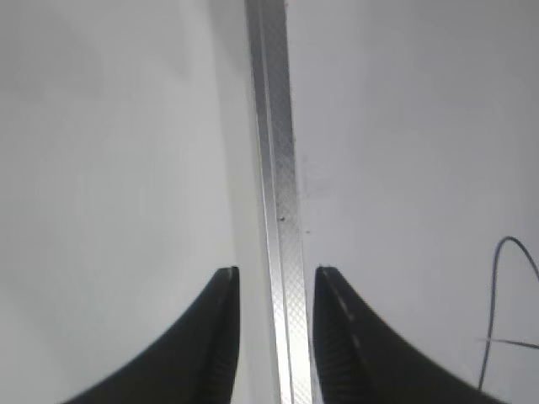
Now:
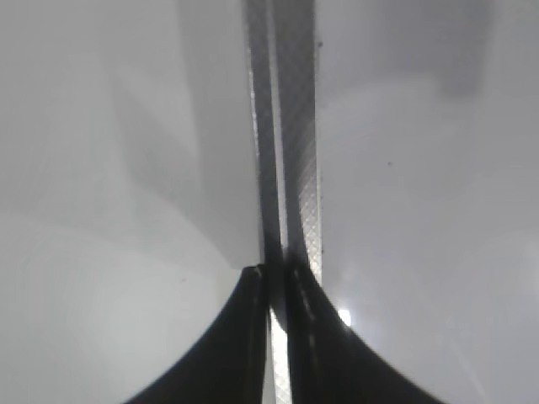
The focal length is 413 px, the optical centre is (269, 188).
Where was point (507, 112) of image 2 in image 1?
[404, 58]
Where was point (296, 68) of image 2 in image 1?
[278, 30]
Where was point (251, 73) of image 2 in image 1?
[251, 34]
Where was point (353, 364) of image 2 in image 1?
on the gripper
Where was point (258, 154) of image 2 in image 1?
[255, 85]
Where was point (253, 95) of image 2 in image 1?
[252, 47]
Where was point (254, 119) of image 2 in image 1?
[253, 62]
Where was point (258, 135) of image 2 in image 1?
[255, 72]
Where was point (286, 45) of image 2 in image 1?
[272, 17]
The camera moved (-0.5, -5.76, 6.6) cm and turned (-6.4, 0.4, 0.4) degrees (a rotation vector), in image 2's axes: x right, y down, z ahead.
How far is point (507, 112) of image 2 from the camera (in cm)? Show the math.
Match in image 1: (404, 58)
Lens distortion: small
Corrected for the turn = (404, 58) rotated by (6.4, -0.4, -0.4) degrees = (405, 5)
Disparity in y = 5 − 112 = -107 px
Pixels from centre = 5 − 188 = -183 px
Depth = (focal length × move down − pixels from centre × move ahead) ÷ disparity = (413 × (-5.76) − (-183) × 6.6) ÷ (-107) = (-2378.88 − (-1207.8)) ÷ (-107) = -1171.08 ÷ (-107) = 10.9 cm
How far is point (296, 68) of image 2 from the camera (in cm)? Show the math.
Match in image 1: (278, 30)
Lens distortion: small
Corrected for the turn = (278, 30) rotated by (6.4, -0.4, -0.4) degrees = (274, -26)
Disparity in y = -26 − 68 = -94 px
Pixels from centre = -26 − 188 = -214 px
Depth = (focal length × move down − pixels from centre × move ahead) ÷ disparity = (413 × (-5.76) − (-214) × 6.6) ÷ (-94) = (-2378.88 − (-1412.4)) ÷ (-94) = -966.48 ÷ (-94) = 10.3 cm
